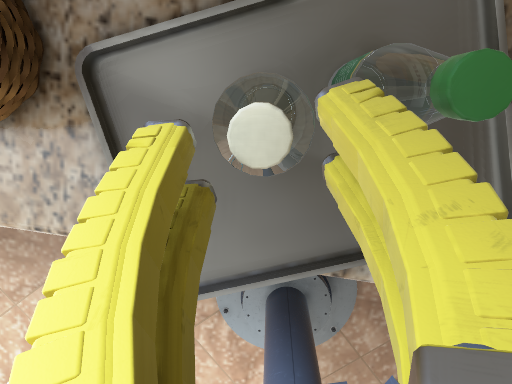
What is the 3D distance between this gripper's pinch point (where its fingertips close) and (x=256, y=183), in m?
0.24

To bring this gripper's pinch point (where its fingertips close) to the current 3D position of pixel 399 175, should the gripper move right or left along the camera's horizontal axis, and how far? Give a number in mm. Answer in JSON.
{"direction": "right", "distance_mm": 33}

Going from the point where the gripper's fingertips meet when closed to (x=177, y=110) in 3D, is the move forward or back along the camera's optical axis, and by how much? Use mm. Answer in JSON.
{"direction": "forward", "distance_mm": 222}

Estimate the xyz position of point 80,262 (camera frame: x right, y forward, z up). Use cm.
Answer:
(-4.2, 8.7, -1.7)

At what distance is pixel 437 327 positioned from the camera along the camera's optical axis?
60 mm

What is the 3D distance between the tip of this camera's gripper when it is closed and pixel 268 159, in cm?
0.8

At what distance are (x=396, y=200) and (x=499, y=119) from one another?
1.118 ft

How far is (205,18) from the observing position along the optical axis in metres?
0.33

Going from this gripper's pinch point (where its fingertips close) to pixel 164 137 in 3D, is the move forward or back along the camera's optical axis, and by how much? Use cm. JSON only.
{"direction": "back", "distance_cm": 1.8}

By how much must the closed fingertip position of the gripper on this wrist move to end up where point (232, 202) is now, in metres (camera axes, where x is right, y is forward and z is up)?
(-0.028, 0.245, -0.026)

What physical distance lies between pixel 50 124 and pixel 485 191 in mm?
408

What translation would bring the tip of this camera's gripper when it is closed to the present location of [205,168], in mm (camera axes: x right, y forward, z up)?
(-56, 236, 10)

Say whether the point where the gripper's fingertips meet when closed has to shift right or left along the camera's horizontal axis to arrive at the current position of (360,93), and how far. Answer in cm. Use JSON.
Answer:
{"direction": "right", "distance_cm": 3.3}

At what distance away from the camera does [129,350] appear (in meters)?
0.07

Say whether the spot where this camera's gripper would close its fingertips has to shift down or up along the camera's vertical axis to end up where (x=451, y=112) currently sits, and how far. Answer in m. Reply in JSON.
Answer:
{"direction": "up", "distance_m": 0.018}

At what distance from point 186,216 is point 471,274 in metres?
0.10

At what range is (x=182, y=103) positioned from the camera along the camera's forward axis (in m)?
0.37

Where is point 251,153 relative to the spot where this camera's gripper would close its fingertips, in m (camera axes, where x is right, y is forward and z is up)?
(-0.004, 0.007, 0.002)

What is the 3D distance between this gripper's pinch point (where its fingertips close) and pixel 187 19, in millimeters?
239

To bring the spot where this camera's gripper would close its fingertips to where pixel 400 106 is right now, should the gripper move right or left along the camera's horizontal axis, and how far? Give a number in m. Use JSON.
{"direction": "right", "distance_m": 0.042}
